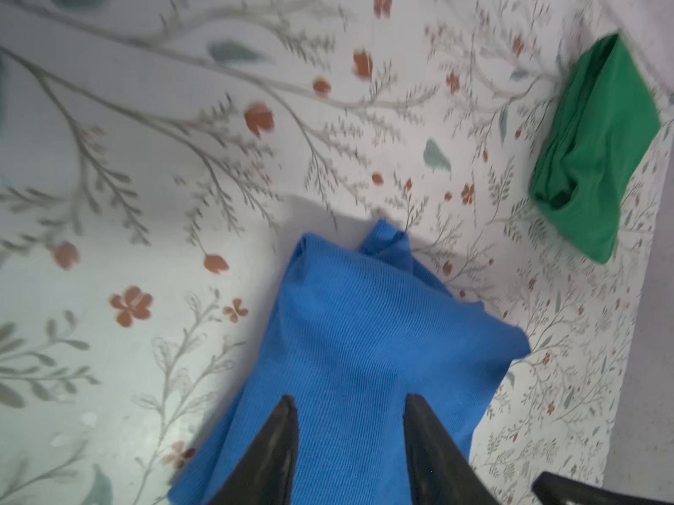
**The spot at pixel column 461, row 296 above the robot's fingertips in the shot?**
yes

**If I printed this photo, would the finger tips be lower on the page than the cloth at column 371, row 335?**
yes

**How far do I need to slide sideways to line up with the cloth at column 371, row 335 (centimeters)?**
1.0 cm right

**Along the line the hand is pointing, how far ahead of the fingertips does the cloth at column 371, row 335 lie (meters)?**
0.063 m

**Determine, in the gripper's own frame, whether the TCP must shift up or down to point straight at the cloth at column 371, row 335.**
down

